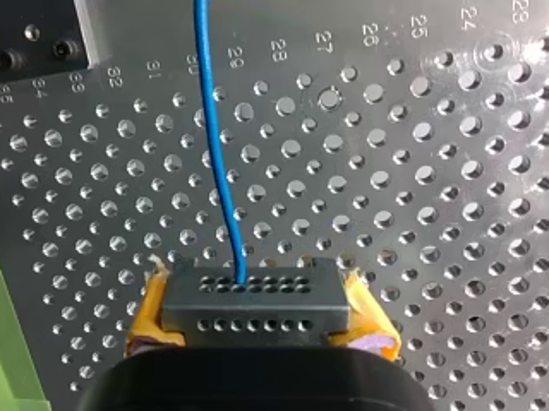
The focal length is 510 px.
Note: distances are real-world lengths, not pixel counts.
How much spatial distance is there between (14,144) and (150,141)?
0.074m

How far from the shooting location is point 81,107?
0.831 ft

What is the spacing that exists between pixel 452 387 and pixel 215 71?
8.07 inches

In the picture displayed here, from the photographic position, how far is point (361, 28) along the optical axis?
22.9 centimetres

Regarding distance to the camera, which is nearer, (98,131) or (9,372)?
(98,131)

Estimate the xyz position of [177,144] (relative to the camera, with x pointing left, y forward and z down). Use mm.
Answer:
(48, 254, -30)

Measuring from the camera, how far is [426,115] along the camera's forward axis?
0.237 metres

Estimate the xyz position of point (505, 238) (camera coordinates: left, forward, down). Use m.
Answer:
(-0.109, 0.251, 0.016)

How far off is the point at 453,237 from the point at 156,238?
5.92 inches

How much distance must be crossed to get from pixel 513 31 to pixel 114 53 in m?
0.176

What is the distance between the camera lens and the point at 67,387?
1.020 ft

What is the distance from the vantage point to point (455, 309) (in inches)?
10.53

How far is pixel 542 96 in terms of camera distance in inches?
9.08

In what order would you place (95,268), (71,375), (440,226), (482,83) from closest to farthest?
1. (482,83)
2. (440,226)
3. (95,268)
4. (71,375)

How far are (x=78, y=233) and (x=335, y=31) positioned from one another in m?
0.168

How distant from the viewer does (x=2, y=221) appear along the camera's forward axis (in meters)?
0.279

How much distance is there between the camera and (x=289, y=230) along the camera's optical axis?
26.1 cm

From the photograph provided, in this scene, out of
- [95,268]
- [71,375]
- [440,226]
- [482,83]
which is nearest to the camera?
[482,83]

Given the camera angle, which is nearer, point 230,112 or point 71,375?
point 230,112

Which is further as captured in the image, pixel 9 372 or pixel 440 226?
pixel 9 372

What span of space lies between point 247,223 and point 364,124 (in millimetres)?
75

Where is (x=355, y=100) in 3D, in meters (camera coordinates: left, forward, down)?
(-0.037, 0.238, -0.048)

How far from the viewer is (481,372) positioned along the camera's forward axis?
275 millimetres
